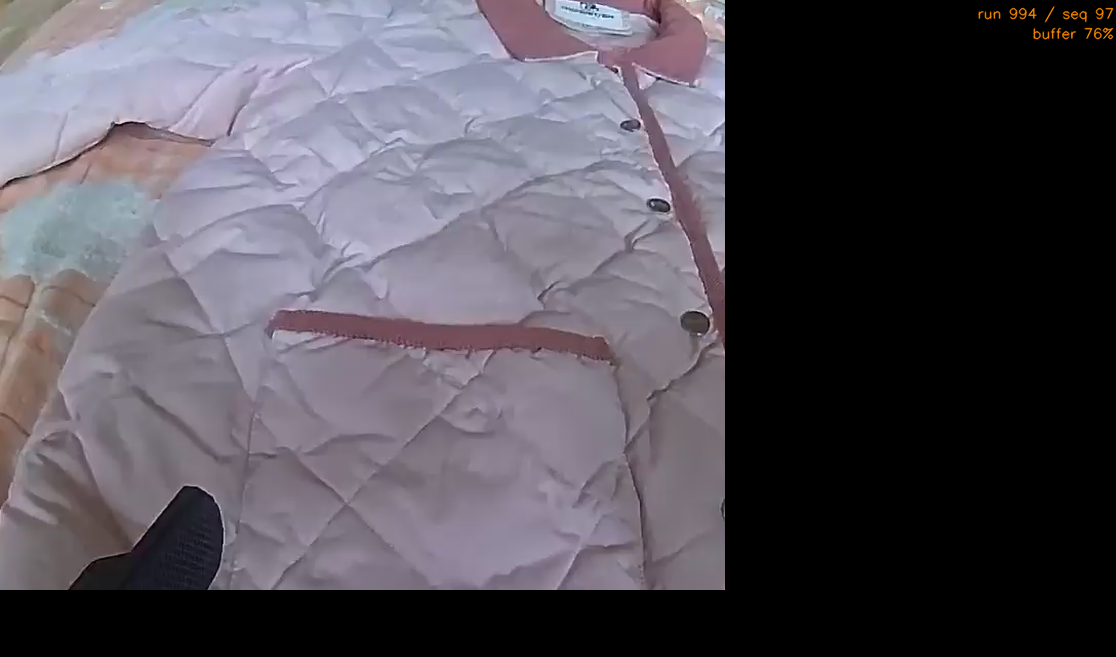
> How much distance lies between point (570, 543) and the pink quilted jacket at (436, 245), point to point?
Looks like 0.161 m.
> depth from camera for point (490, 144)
It's roughly 0.393 m from the lens.
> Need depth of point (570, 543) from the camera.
Estimated at 0.206 m.
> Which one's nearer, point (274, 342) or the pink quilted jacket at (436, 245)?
Going with point (274, 342).
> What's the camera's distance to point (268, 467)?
Looks like 0.231 m.
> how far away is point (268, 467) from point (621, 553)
roughly 0.136 m
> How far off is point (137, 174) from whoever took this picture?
Its depth is about 0.401 m.
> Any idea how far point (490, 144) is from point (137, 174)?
Close to 0.233 m.
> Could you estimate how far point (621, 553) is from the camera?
Its depth is about 0.203 m.
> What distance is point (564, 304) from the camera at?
Estimated at 0.284 m.
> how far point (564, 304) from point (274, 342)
0.133 m
